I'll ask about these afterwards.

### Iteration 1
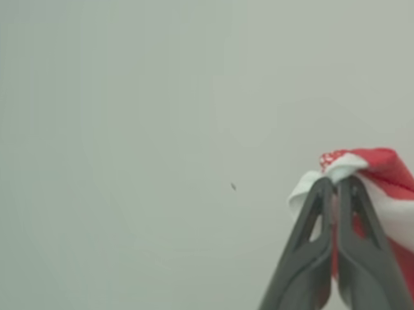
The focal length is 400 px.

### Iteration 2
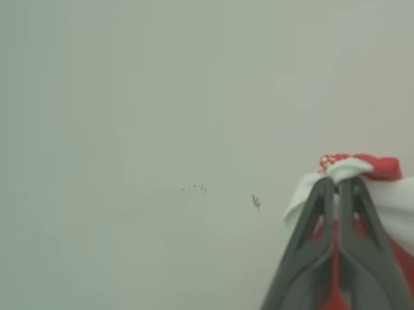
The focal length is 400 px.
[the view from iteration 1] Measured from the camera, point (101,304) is 48 cm away.
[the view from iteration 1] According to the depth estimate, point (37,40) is 45 cm from the camera.
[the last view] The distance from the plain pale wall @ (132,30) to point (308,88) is 11 cm.
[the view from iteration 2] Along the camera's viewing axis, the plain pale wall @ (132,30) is 25 cm out.
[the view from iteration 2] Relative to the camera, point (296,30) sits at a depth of 25 cm.
